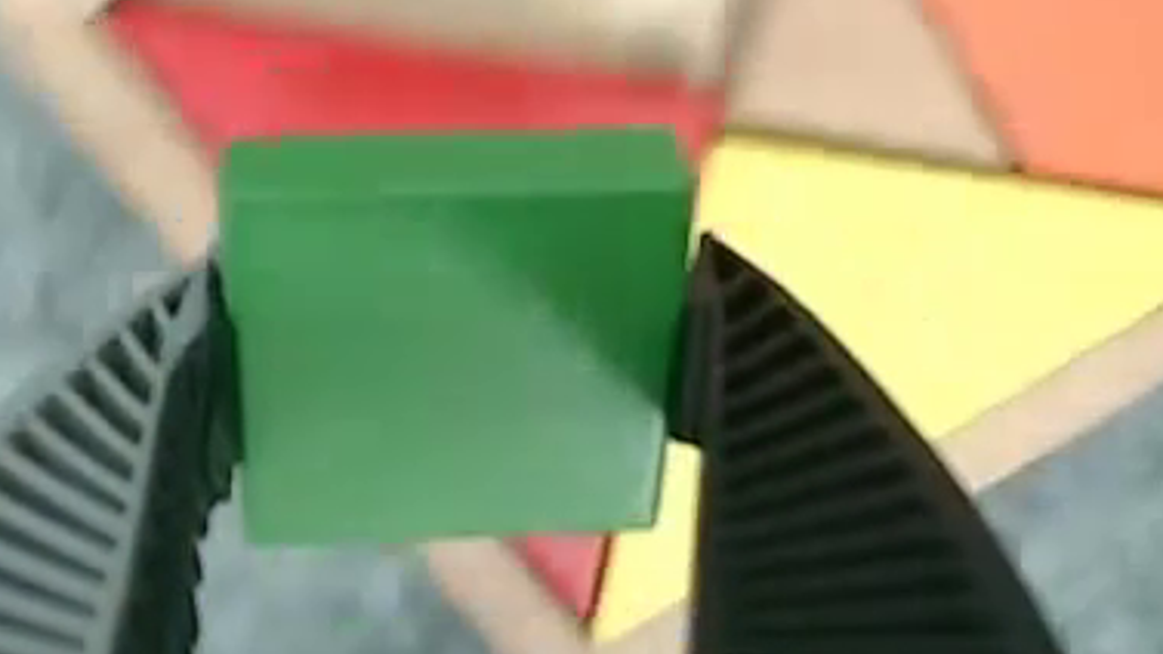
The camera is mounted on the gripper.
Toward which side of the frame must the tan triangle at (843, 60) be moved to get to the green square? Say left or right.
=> left
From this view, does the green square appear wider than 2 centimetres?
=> yes
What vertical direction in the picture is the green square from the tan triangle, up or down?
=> down
